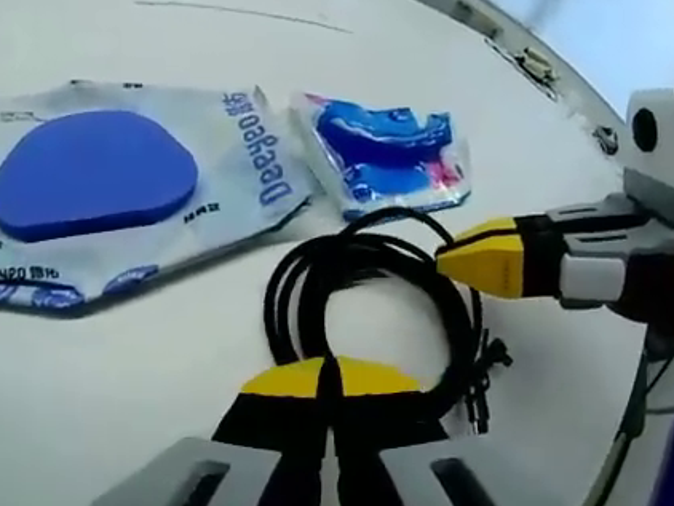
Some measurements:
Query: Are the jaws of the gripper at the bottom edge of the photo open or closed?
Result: The jaws are closed, with their tips touching.
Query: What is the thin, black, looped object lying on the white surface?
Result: A coiled cable
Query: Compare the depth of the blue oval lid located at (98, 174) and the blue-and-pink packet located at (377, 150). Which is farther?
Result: blue-and-pink packet
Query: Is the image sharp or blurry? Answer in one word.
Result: Blurry
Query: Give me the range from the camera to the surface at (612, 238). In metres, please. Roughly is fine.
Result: 0.12
